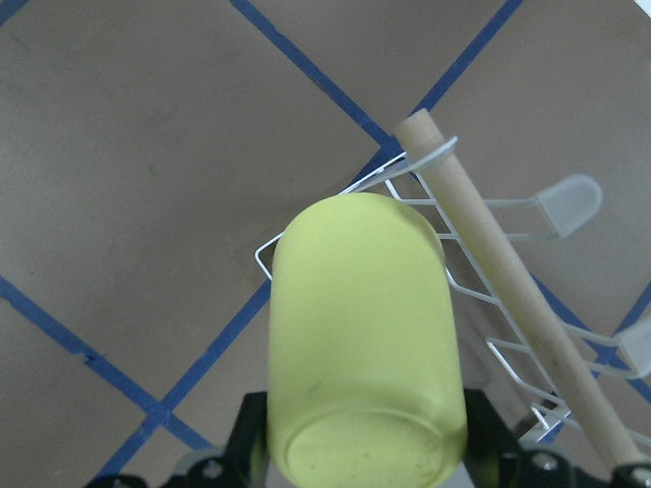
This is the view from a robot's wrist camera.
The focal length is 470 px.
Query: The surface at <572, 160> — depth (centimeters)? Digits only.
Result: 36.4
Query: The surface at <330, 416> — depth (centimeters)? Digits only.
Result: 12.4
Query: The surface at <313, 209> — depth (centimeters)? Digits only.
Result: 17.3
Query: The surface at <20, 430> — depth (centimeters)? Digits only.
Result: 28.7
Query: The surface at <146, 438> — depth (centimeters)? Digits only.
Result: 30.1
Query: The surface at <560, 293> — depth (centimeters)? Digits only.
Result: 36.0
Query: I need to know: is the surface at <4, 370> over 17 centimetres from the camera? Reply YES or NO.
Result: YES
